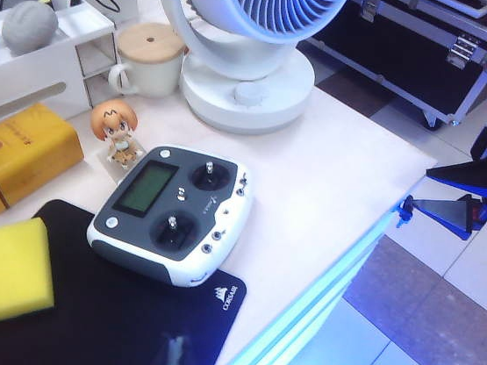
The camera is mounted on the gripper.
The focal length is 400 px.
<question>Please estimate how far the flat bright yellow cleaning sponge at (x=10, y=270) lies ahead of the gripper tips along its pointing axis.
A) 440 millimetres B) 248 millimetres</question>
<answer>B) 248 millimetres</answer>
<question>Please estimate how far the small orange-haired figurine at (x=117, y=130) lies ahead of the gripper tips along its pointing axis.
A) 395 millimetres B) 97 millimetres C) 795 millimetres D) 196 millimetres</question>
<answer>A) 395 millimetres</answer>
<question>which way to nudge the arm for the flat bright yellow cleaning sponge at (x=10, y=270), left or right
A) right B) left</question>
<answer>B) left</answer>
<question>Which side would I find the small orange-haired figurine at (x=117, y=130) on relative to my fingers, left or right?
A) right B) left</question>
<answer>B) left</answer>
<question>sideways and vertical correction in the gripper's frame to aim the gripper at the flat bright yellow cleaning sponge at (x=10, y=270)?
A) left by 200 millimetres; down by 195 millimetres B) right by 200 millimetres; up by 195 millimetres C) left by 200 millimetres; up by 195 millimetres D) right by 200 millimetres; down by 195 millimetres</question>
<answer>A) left by 200 millimetres; down by 195 millimetres</answer>
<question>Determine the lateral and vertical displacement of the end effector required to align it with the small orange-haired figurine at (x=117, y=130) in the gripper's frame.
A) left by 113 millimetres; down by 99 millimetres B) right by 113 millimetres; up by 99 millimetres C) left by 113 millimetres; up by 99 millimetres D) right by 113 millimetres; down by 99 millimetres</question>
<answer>A) left by 113 millimetres; down by 99 millimetres</answer>
